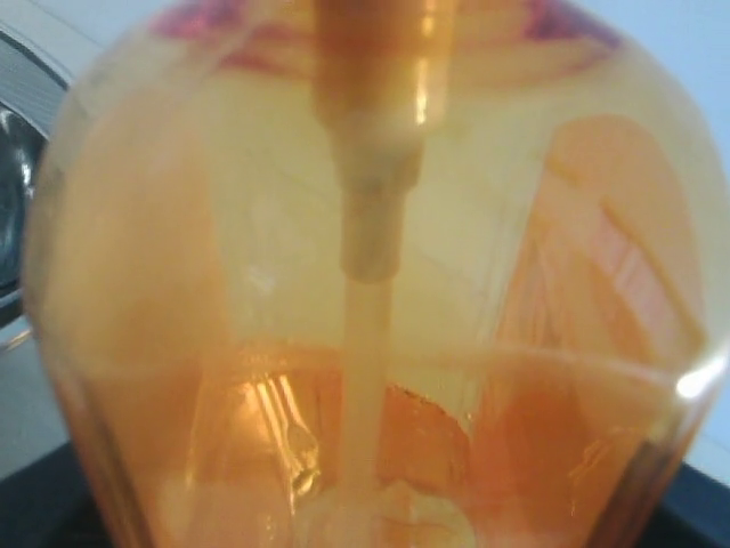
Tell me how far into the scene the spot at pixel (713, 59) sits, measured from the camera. 357 millimetres
